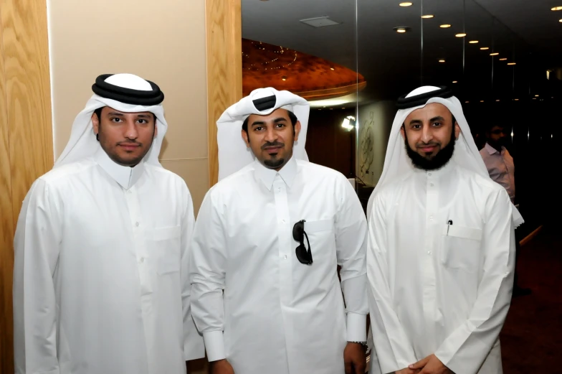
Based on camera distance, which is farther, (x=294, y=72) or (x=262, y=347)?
(x=294, y=72)

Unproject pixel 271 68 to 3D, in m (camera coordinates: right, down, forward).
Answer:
(-0.06, -0.72, 3.09)

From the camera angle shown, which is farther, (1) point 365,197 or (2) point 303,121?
(1) point 365,197

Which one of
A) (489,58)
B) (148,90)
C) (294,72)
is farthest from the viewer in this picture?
(489,58)

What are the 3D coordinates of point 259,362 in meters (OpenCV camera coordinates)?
(-0.09, 0.71, 2.07)

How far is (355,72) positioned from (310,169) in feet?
5.52

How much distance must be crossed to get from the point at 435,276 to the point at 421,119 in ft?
2.19

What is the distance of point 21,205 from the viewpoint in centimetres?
185

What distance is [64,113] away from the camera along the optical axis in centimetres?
205

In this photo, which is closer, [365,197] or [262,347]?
[262,347]

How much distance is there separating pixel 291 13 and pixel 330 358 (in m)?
2.24

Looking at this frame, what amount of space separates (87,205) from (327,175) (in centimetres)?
99

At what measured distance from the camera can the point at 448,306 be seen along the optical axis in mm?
2070

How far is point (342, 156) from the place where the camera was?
362 cm

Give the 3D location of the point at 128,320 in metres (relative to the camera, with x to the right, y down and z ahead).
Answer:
(-0.56, 0.49, 1.86)

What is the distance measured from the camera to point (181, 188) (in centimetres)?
215

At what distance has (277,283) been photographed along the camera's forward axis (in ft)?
6.72

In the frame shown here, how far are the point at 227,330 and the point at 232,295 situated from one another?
149 mm

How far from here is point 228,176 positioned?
7.62 feet

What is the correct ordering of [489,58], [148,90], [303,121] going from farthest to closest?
1. [489,58]
2. [303,121]
3. [148,90]

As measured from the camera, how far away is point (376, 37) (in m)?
4.04

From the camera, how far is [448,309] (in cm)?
207

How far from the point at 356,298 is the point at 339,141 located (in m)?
1.57
